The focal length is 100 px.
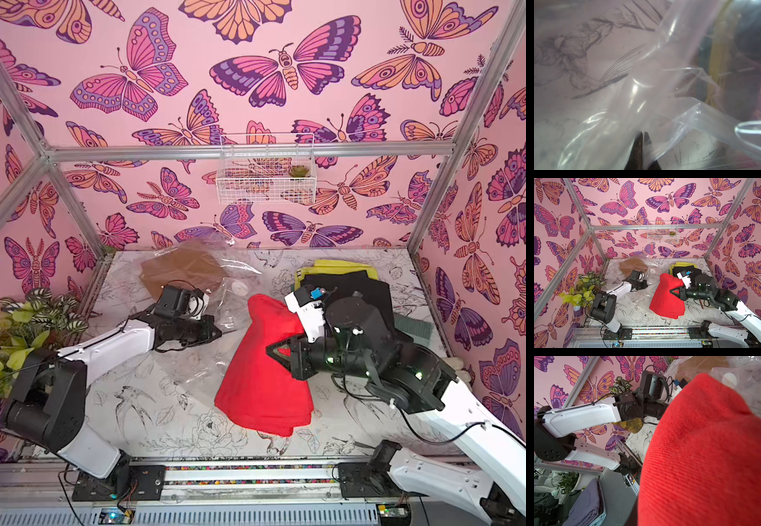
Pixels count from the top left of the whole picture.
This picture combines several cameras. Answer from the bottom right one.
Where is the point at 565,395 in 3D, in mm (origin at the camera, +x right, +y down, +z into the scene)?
(-438, -226, 532)

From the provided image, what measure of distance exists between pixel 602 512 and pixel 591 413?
0.61 meters

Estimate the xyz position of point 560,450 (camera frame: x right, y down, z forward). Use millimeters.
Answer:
(-244, 23, 281)

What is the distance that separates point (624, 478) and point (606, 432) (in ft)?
1.14

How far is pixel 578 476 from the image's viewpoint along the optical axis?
28.32 inches

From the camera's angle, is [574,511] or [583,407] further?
[574,511]

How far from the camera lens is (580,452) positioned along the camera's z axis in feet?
1.09

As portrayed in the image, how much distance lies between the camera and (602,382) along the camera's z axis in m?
0.59

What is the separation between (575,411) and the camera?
0.818 feet

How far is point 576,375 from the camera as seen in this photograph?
1.724 feet

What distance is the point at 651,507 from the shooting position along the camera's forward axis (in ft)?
0.19

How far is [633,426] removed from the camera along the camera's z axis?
65.6 cm

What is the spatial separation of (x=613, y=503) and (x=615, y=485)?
0.10 m

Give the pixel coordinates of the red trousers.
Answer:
(717,459)

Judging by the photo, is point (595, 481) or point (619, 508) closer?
point (619, 508)

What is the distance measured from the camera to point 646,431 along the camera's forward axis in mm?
643

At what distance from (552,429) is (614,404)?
0.16 meters

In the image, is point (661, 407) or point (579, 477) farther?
point (579, 477)
